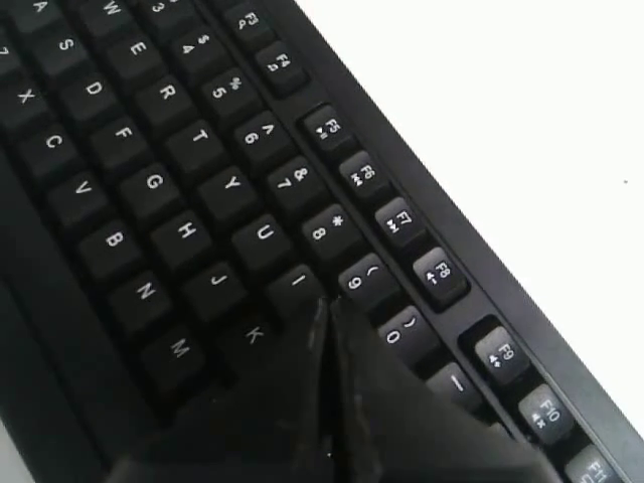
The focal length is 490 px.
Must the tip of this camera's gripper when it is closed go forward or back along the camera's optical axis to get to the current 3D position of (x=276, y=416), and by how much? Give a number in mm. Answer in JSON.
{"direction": "back", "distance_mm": 54}

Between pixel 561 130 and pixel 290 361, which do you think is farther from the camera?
pixel 561 130

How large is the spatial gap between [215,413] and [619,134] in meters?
0.189

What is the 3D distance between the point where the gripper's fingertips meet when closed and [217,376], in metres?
0.038

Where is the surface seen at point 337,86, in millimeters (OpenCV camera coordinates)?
(5, -46, 168)

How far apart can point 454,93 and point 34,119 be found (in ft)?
0.482

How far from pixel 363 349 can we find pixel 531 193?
0.400 feet

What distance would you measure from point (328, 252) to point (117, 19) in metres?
0.107

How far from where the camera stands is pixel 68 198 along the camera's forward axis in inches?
5.99

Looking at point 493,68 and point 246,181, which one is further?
point 493,68

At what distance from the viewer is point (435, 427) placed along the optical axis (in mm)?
63

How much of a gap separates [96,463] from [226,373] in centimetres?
4.1

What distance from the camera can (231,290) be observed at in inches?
5.75

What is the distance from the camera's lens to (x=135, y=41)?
0.547ft

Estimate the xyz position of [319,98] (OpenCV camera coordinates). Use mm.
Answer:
(-1, -41, 166)

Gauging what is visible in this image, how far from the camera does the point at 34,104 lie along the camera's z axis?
0.160 m

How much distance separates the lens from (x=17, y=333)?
0.473 ft

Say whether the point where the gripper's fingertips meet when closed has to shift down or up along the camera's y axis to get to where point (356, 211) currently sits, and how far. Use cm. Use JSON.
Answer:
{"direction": "up", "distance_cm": 3.7}

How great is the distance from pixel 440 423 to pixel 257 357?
0.085 meters

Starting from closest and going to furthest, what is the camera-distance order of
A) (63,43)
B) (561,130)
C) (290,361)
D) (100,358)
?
(290,361), (100,358), (63,43), (561,130)

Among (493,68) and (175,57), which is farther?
(493,68)

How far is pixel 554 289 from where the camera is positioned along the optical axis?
17.5 cm

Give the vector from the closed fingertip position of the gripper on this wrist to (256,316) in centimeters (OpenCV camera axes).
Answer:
(-2.1, -0.6, 2.4)

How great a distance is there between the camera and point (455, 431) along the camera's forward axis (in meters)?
0.062

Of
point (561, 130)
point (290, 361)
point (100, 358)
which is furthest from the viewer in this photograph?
point (561, 130)

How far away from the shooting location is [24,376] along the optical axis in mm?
142

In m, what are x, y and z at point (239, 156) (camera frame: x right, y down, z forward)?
(-0.026, -0.021, 0.159)
